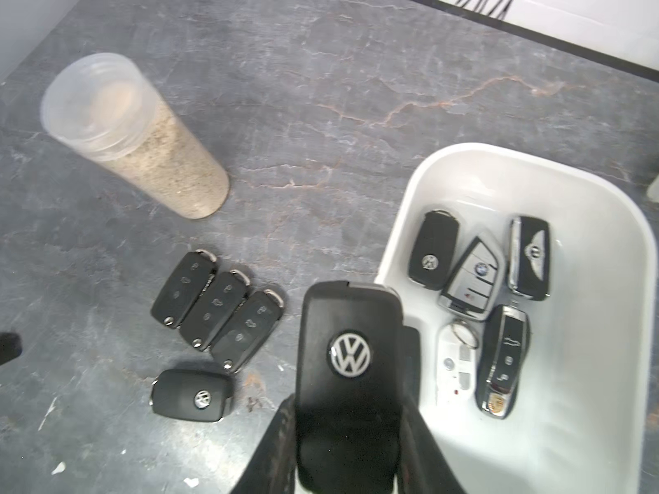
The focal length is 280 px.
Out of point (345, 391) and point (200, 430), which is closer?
point (345, 391)

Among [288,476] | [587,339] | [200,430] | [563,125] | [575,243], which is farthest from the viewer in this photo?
[563,125]

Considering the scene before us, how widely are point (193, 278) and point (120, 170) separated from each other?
3.80 inches

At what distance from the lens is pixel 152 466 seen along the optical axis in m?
0.24

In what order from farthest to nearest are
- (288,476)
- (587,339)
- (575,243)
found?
1. (575,243)
2. (587,339)
3. (288,476)

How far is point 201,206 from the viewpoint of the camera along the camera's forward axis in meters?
0.27

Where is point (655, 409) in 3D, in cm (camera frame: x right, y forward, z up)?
(25.0, 19.8, -11.6)

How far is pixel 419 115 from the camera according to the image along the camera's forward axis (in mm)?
291

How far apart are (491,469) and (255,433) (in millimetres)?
184

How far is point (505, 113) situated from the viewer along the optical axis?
0.913ft

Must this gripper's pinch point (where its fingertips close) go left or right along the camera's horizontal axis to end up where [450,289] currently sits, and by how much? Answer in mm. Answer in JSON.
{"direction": "right", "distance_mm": 96}

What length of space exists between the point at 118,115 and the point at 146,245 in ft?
0.48

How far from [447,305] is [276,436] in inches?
7.30

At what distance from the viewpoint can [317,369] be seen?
83 millimetres

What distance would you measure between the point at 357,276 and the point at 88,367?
0.843 ft

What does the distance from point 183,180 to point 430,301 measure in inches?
9.04

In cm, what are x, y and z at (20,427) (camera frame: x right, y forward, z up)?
(-27.0, 25.9, -14.7)

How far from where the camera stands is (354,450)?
8.0cm

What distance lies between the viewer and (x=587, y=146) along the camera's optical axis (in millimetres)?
258

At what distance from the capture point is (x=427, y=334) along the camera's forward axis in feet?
0.76

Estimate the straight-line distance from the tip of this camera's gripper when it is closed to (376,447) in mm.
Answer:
18

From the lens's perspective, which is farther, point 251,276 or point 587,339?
point 251,276

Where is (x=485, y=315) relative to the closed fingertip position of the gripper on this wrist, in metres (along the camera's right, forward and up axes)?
(0.120, 0.121, -0.002)

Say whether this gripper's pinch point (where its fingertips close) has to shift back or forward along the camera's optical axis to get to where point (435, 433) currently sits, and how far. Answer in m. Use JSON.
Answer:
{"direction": "forward", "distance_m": 0.116}

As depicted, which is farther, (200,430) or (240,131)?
(240,131)

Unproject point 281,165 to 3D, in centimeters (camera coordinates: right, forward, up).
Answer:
(-4.9, 29.6, 8.1)

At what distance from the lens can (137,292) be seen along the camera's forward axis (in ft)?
0.91
